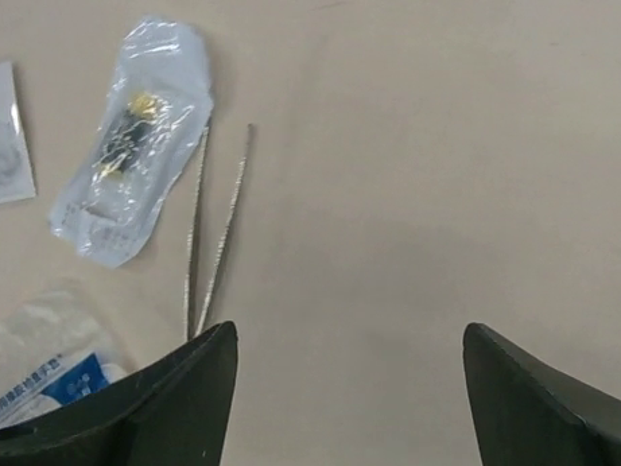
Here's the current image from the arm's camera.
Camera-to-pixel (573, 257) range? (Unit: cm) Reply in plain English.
Close to 22.2 cm.
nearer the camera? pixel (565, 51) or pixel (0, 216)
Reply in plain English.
Pixel (565, 51) is closest.
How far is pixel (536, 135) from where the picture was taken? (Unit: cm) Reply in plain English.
Estimated at 22.6 cm.
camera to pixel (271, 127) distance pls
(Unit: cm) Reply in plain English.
About 24.7 cm from the camera.
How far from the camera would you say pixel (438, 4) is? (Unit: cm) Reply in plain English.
Close to 23.5 cm.
